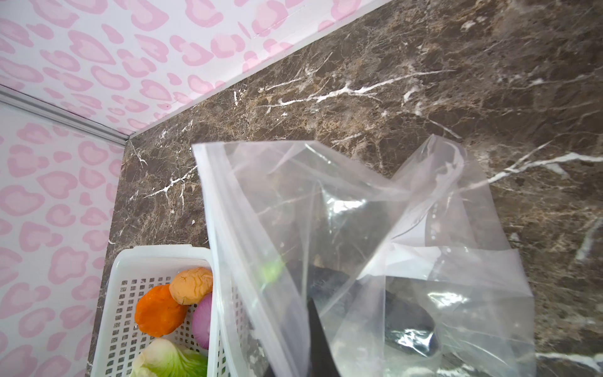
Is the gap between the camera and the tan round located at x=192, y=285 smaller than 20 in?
Yes

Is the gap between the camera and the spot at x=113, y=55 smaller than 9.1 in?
No

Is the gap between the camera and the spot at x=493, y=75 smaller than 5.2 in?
No

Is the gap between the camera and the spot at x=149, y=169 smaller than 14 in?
No

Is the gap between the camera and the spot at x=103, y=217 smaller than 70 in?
Yes

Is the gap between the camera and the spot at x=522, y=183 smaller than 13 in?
Yes

